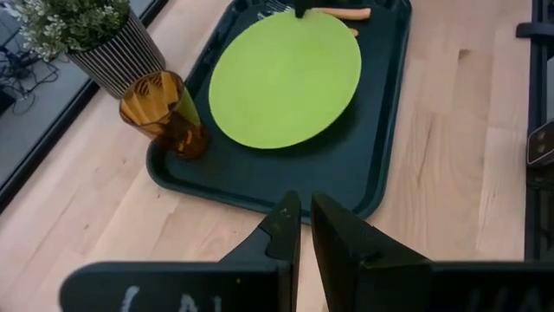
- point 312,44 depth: 46.2 cm
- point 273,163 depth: 40.6 cm
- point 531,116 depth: 36.7 cm
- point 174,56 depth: 58.7 cm
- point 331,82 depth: 42.9 cm
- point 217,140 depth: 44.4 cm
